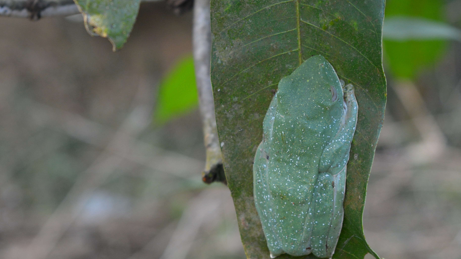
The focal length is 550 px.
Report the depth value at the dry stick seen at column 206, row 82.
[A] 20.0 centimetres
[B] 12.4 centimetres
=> [A]
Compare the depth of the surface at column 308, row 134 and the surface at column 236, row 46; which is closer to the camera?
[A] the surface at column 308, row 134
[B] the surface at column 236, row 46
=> [B]
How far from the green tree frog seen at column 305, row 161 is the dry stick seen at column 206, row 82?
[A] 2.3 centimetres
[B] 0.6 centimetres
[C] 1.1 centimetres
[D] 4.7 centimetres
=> [D]
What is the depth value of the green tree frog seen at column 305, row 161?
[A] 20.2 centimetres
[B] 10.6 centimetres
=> [A]
